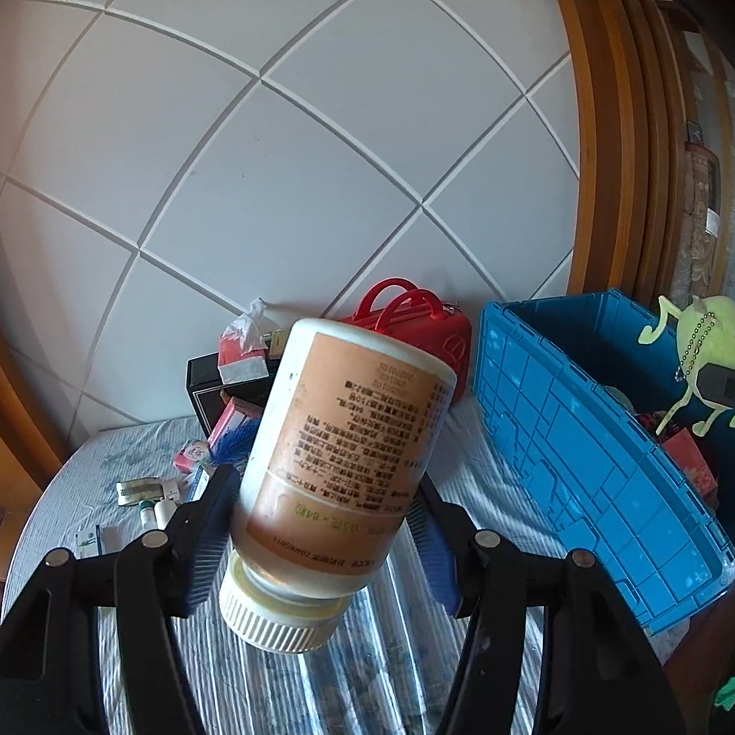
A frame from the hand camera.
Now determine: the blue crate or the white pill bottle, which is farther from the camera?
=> blue crate
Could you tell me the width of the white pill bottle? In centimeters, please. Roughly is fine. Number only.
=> 5
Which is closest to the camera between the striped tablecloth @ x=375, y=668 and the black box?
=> striped tablecloth
